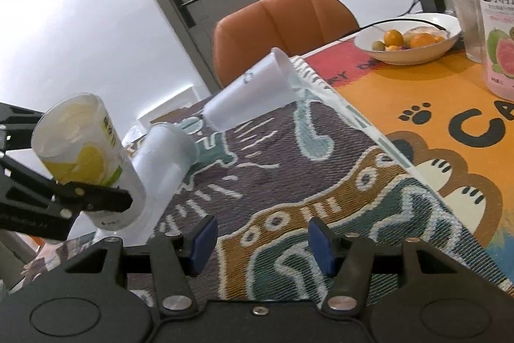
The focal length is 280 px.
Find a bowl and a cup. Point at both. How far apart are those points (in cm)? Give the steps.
Bowl: pixel (364, 39), depth ≈ 45.5 cm
Cup: pixel (261, 90), depth ≈ 38.5 cm
Difference across the image ≈ 22.2 cm
Depth difference = 45.5 - 38.5 = 7.0 cm
Straight-line distance = √(difference across the image² + depth difference²) = √(22.2² + 7.0²) = 23.3 cm
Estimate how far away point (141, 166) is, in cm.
32.9
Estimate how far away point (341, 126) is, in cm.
27.9
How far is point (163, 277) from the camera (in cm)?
6.8
